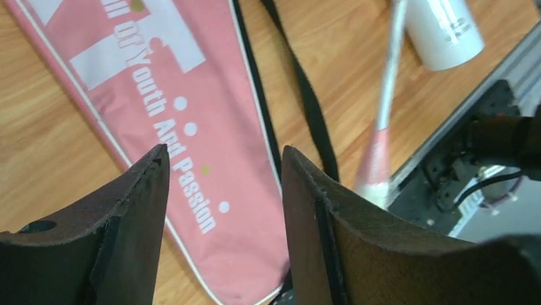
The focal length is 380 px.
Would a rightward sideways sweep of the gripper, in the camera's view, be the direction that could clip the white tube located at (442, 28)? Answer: yes
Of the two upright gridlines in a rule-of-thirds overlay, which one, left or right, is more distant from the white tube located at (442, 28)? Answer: left
